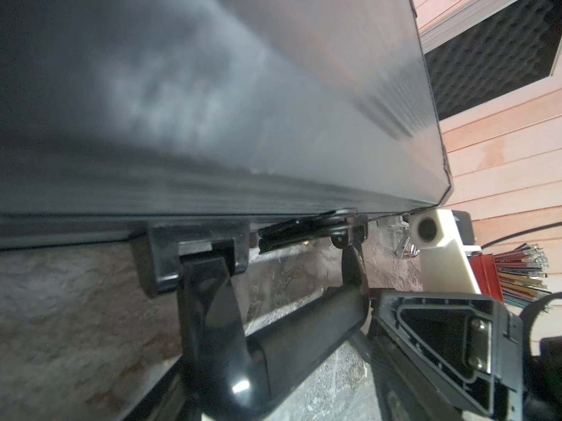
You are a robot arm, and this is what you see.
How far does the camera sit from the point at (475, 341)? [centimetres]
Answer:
13.2 centimeters.
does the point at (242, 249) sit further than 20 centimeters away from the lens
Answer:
No.
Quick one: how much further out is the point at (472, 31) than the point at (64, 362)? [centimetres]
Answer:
20.8 centimeters.
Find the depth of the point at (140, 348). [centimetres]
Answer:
9.7 centimeters.
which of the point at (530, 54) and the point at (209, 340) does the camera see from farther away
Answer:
The point at (530, 54).
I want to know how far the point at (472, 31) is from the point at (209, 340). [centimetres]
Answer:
42.1 centimeters.
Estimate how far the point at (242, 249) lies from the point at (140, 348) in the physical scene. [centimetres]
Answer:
5.8 centimeters.
